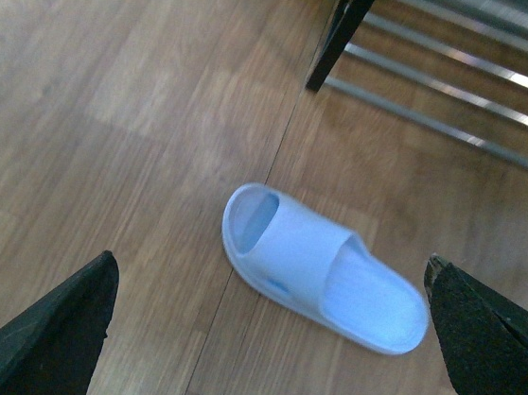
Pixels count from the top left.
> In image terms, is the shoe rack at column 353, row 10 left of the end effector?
nope
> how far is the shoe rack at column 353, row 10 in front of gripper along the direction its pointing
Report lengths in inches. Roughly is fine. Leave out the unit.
13
